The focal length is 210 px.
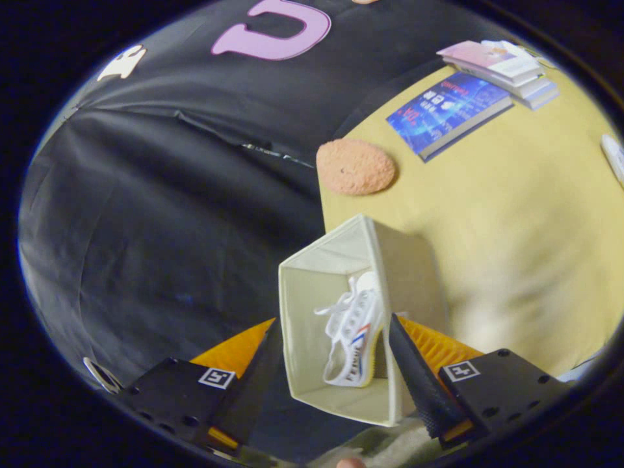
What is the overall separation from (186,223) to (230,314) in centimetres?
28.1

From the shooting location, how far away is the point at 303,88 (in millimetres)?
519

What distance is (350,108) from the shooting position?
0.591m

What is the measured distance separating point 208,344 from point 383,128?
2.459ft

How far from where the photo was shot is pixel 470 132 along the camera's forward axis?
0.871 ft

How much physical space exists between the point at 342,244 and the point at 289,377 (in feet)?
0.798

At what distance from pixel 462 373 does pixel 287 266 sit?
291mm

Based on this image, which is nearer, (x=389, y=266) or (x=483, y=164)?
(x=389, y=266)

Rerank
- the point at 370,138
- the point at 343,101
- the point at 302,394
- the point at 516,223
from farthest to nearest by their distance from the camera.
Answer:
the point at 343,101 → the point at 370,138 → the point at 302,394 → the point at 516,223

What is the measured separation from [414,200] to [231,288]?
0.470m

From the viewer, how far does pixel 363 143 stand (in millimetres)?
387

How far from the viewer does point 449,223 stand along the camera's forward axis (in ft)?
0.939

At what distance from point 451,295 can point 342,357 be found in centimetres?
20.6

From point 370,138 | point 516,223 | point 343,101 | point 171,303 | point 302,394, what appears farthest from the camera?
point 343,101

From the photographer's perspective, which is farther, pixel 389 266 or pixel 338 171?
pixel 338 171

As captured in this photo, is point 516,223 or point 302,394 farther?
point 302,394

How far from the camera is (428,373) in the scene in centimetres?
6.4

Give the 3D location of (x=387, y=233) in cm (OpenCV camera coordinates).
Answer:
(8.2, -0.2, 22.5)

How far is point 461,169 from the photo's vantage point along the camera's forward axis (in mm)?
279

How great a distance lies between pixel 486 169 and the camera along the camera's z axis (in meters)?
0.240

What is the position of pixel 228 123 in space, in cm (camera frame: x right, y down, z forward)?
(-29.4, -42.6, 59.1)

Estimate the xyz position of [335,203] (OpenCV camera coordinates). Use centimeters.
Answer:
(5.9, -9.2, 54.5)

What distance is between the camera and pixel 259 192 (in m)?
0.656
